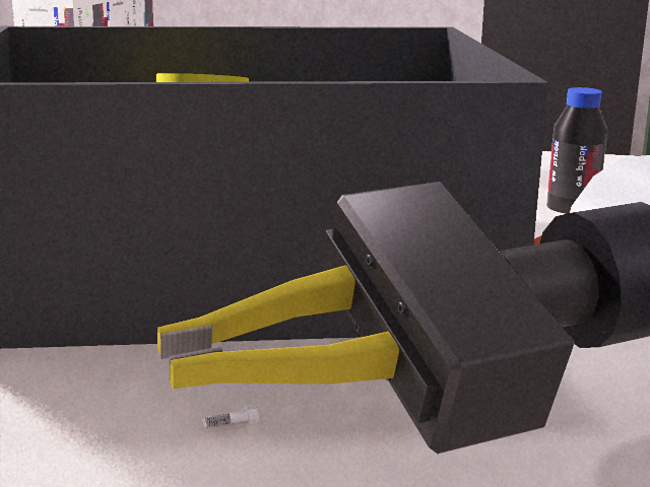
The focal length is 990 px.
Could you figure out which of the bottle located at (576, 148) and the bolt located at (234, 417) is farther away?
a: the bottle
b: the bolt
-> a: the bottle
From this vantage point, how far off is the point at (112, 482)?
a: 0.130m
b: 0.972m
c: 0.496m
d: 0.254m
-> c: 0.496m
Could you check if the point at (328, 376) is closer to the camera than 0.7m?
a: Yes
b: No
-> a: Yes
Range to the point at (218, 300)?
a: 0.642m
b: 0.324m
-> a: 0.642m
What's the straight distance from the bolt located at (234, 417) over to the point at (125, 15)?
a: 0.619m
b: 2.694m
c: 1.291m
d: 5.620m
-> a: 0.619m
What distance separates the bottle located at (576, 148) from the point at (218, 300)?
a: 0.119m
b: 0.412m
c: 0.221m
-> b: 0.412m
